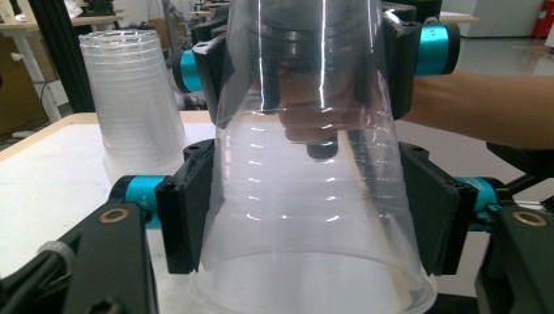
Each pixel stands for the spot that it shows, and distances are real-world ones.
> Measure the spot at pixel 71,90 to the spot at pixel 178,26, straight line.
About 2429 millimetres apart.
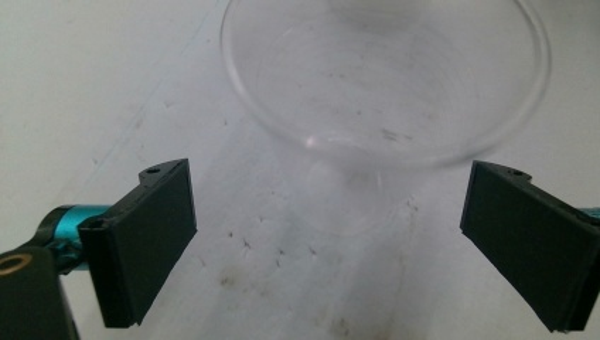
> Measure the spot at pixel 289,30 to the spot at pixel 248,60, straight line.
About 35 millimetres apart.
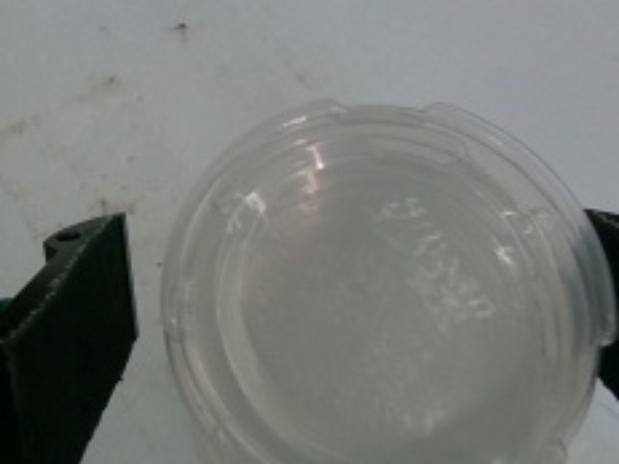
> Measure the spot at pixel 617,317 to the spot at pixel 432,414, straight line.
About 32 millimetres apart.
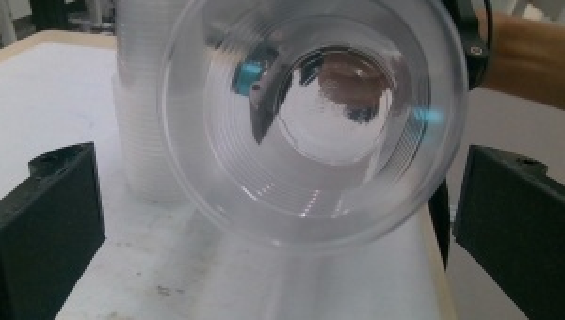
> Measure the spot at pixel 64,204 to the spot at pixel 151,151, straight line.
About 203 millimetres apart.
